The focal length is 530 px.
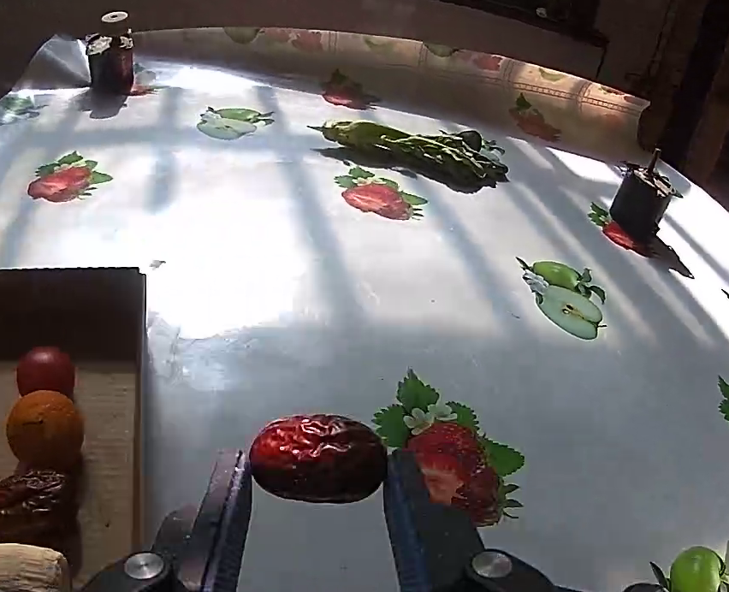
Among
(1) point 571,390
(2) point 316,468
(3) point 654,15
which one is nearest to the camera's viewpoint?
(2) point 316,468

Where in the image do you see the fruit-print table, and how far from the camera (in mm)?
(287, 263), 345 mm

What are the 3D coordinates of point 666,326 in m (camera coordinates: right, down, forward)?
(0.252, 0.022, 0.386)

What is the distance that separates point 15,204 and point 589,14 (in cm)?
147.7

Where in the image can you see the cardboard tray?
(133, 340)

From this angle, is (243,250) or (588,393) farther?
(243,250)

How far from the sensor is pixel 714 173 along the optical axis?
47.40 inches

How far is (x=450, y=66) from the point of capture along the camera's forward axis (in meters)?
0.666

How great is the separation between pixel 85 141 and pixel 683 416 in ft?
1.830

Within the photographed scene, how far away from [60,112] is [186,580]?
1.917 ft

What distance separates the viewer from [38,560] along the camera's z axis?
14.3 centimetres

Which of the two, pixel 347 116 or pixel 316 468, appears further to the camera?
pixel 347 116

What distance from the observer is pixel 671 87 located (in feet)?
4.316

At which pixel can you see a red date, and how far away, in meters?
(318, 456), 0.112 meters

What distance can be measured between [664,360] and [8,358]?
0.434m

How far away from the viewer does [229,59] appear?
24.87 inches

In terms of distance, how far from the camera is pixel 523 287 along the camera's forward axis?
14.95 inches

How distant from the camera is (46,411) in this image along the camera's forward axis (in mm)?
186

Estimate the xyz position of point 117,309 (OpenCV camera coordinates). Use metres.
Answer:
(-0.132, 0.006, 0.261)

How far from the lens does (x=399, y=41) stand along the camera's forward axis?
652mm
